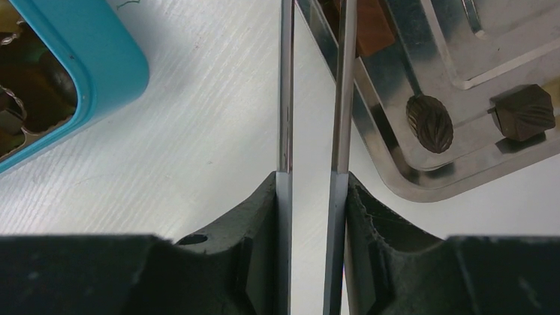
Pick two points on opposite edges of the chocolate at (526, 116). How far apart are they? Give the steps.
Actual span ≈ 2.9 cm
Edge pixels: (515, 92), (535, 135)
Span in the image = √((535 − 515)² + (135 − 92)²) = 47 px
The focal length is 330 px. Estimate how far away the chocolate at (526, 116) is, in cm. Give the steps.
Depth = focal length × actual span / span in the image = 330 × 2.9 / 47 = 20.4 cm
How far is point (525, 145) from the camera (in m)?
0.209
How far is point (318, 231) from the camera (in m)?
0.242
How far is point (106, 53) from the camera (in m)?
0.160
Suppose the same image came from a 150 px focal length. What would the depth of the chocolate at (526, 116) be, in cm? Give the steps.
Depth = focal length × actual span / span in the image = 150 × 2.9 / 47 = 9.3 cm
